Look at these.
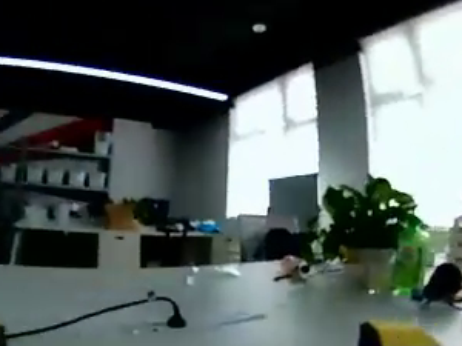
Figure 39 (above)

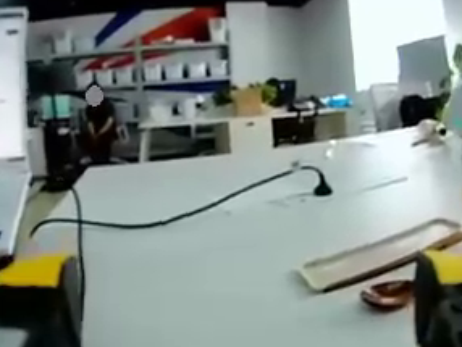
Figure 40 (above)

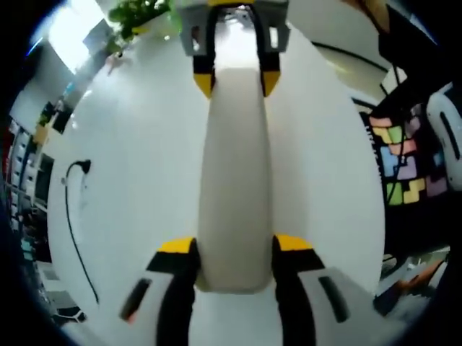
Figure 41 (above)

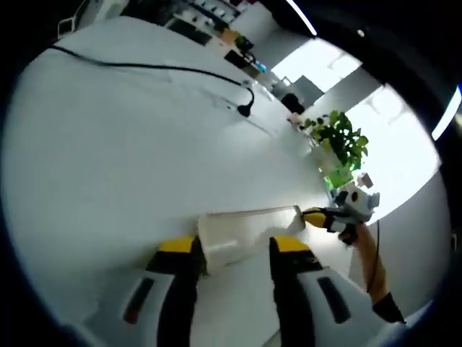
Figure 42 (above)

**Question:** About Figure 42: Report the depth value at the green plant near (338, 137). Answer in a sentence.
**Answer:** I'd say 0.70 m.

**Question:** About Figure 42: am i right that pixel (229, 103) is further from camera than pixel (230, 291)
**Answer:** yes

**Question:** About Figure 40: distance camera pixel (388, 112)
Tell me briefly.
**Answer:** Roughly 1.73 m from the viewpoint.

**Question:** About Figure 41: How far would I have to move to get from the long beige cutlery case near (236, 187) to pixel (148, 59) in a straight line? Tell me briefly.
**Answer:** About 0.55 m.

